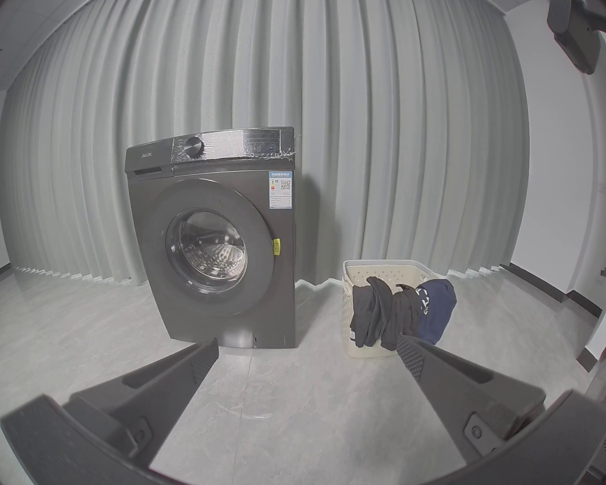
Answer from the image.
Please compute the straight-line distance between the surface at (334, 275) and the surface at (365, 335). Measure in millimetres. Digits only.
730
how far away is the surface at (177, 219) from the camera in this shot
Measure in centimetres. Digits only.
55.3
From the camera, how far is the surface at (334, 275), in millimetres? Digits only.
1298
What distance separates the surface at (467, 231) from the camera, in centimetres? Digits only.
123.5
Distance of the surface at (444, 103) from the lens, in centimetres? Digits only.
90.2
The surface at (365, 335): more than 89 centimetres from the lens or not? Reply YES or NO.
NO
